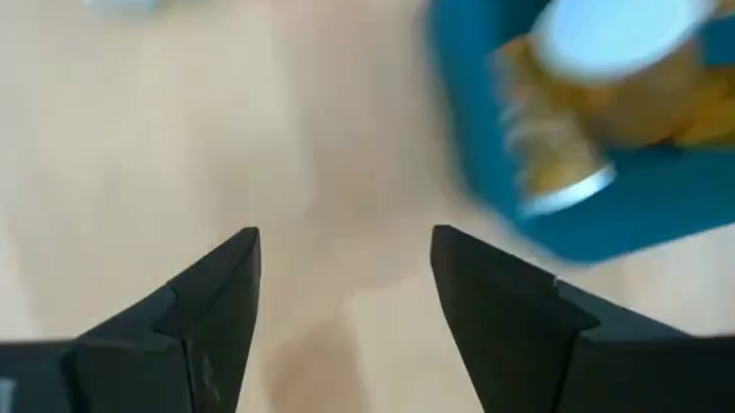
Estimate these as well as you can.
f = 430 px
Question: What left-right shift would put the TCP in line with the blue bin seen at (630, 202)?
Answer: Right: 11.7 centimetres

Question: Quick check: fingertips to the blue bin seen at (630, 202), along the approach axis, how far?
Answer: 6.0 centimetres

